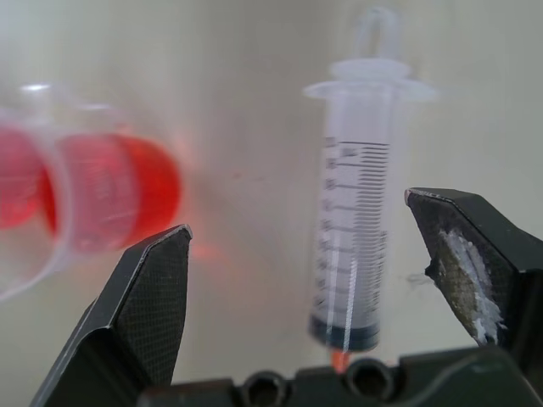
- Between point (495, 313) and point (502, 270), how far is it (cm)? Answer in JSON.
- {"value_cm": 0.9}
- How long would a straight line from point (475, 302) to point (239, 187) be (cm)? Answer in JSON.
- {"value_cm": 14.0}
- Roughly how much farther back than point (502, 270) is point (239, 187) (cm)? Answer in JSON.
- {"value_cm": 13.1}
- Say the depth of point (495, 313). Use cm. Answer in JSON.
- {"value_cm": 6.4}
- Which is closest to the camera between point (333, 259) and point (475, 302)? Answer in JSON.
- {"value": "point (475, 302)"}
